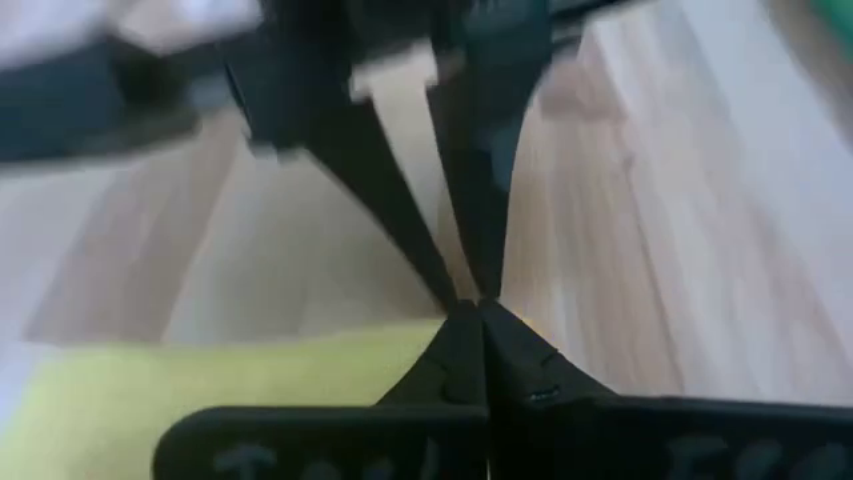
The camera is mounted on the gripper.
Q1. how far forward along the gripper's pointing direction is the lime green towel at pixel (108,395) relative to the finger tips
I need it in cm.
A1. 0.8 cm

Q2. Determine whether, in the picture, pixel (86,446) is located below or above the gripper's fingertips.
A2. below

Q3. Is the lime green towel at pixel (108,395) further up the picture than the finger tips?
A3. no

